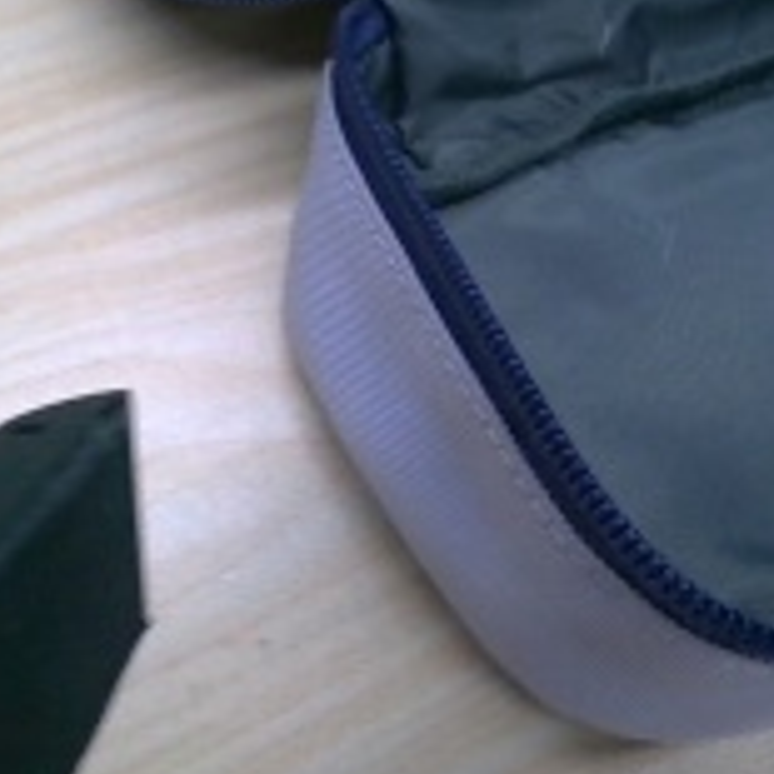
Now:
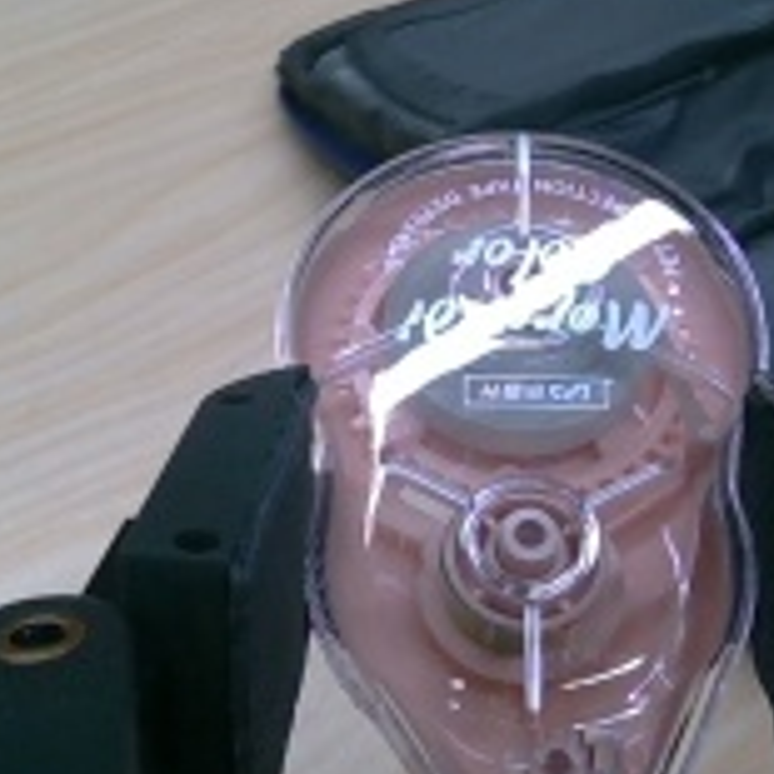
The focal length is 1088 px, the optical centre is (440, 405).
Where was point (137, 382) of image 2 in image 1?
out of view
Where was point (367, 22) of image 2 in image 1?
out of view
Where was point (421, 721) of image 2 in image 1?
moved
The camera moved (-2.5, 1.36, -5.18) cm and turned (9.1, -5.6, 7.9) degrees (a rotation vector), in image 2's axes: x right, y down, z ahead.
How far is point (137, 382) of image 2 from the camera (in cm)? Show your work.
Same point in image 1: out of view, so can't triangulate
Estimated depth ≈ 23.0 cm
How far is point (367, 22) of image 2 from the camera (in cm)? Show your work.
Same point in image 1: out of view, so can't triangulate
Estimated depth ≈ 29.1 cm
